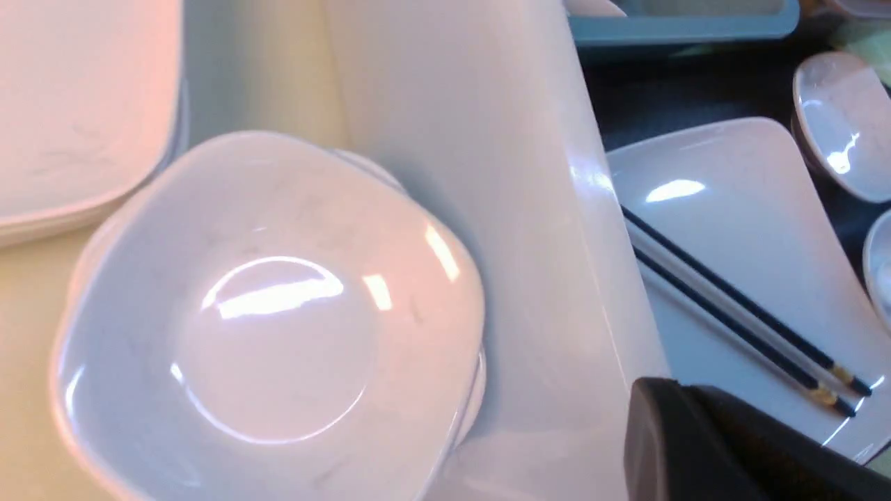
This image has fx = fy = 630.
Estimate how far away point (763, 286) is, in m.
0.42
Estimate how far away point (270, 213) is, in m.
0.22
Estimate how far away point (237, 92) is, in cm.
31.7
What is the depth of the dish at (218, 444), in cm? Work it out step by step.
Actual span ~ 12.6 cm
Edge pixels: (64, 315), (482, 315)
Span in pixels = 482 - 64 = 418 px
Depth = focal length * actual span / span in pixels = 630 * 12.6 / 418 = 19.0 cm
